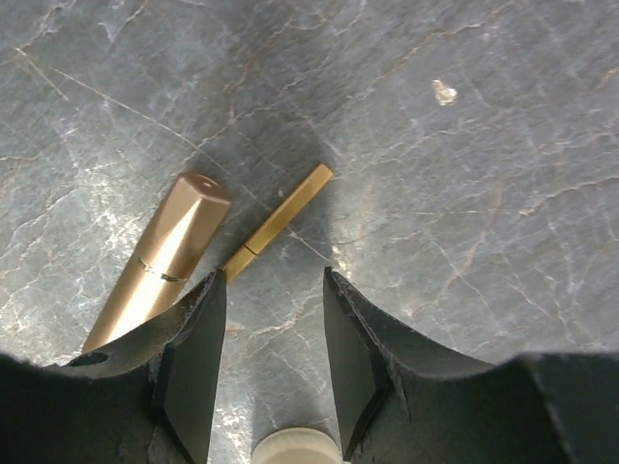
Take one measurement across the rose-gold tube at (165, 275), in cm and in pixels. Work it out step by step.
True size ≈ 1.9 cm
Edges: (132, 257), (183, 286)
Size in the image = √((183 − 132)² + (286 − 257)²) = 59 px
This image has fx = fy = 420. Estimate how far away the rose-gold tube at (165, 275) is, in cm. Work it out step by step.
Distance from the camera = focal length × true size / size in the image = 420 × 1.9 / 59 = 13.5 cm
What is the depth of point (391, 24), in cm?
13.1
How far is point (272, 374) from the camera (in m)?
0.18
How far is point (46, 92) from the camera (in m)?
0.13
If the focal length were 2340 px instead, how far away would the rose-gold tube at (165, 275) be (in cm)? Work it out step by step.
Distance from the camera = focal length × true size / size in the image = 2340 × 1.9 / 59 = 75.4 cm
